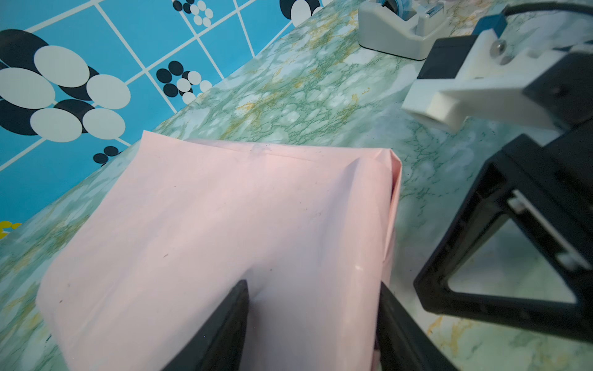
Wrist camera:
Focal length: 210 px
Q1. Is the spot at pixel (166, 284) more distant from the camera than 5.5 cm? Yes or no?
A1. yes

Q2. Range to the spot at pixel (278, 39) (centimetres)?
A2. approximately 48.1 cm

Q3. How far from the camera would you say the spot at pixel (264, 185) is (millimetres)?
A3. approximately 123 mm

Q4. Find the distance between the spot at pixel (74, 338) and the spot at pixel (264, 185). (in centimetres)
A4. approximately 14.2 cm

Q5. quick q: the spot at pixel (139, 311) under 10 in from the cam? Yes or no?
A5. yes

